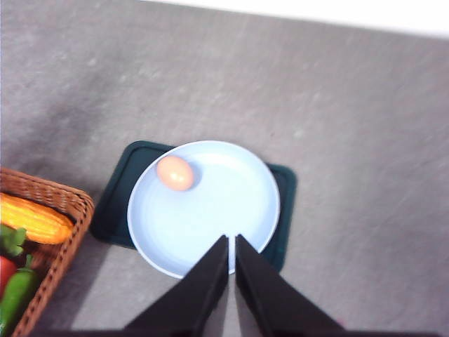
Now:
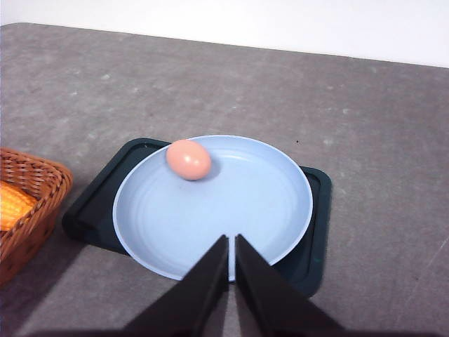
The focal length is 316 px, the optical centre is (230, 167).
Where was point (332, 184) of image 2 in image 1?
[298, 180]
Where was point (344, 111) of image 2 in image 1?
[315, 97]
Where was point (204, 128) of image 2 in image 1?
[191, 123]
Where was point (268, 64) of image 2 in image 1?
[247, 36]
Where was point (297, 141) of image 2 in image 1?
[272, 135]
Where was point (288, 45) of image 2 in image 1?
[268, 9]
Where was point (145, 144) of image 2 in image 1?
[143, 147]
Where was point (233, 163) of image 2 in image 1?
[218, 165]
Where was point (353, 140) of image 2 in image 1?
[319, 132]
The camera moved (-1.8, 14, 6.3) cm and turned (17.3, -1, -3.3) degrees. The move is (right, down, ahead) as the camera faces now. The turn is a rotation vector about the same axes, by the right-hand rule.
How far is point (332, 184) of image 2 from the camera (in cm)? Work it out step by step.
In image 1: (298, 180)
Lens distortion: small
With the camera's turn undone = (298, 180) rotated by (-17.3, 1, 3.3) degrees = (305, 285)
Shift in y = 285 - 184 = 101 px
Pixels from centre = 285 - 167 = 118 px
Depth = (focal length * move down - pixels from centre * move ahead) / shift = (316 * 14 - 118 * 6.3) / 101 = (4424 - 743.4) / 101 = 3680.6 / 101 = 36.4 cm
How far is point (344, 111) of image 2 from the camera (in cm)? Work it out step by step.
In image 1: (315, 97)
Lens distortion: small
With the camera's turn undone = (315, 97) rotated by (-17.3, 1, 3.3) degrees = (320, 199)
Shift in y = 199 - 111 = 88 px
Pixels from centre = 199 - 167 = 32 px
Depth = (focal length * move down - pixels from centre * move ahead) / shift = (316 * 14 - 32 * 6.3) / 88 = (4424 - 201.6) / 88 = 4222.4 / 88 = 48.0 cm
